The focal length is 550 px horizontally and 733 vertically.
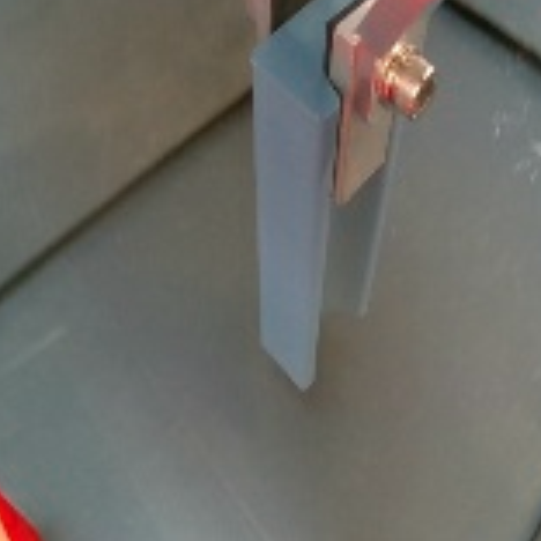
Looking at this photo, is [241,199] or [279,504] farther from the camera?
[241,199]

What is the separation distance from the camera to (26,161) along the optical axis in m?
0.24

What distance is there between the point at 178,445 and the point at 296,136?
0.12m

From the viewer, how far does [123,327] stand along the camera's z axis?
242 mm

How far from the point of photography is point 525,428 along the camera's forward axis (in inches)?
8.48

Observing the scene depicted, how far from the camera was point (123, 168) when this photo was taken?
26.7 cm

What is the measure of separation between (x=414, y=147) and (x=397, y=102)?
0.18 meters

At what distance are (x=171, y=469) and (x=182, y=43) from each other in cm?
16.0

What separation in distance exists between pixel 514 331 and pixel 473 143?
0.09 meters

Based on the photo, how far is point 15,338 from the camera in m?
0.24

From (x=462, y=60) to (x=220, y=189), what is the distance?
0.520 feet

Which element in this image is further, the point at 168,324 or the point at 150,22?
the point at 150,22

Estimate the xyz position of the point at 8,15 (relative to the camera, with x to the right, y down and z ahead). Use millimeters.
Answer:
(-115, -84, 238)

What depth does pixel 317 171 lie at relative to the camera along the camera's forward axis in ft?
0.43

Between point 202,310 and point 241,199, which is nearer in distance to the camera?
point 202,310

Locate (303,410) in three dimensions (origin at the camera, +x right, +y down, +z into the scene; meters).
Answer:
(0.013, 0.043, 0.222)

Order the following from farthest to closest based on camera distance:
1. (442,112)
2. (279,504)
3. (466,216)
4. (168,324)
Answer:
1. (442,112)
2. (466,216)
3. (168,324)
4. (279,504)

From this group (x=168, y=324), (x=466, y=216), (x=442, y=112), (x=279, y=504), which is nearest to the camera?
(x=279, y=504)

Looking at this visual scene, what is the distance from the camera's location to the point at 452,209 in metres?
0.27

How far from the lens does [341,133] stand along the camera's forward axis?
127 mm

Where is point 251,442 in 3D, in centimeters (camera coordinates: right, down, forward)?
(-0.7, 5.1, 21.7)

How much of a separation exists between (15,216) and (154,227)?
0.06m

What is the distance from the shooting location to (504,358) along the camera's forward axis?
0.754 feet
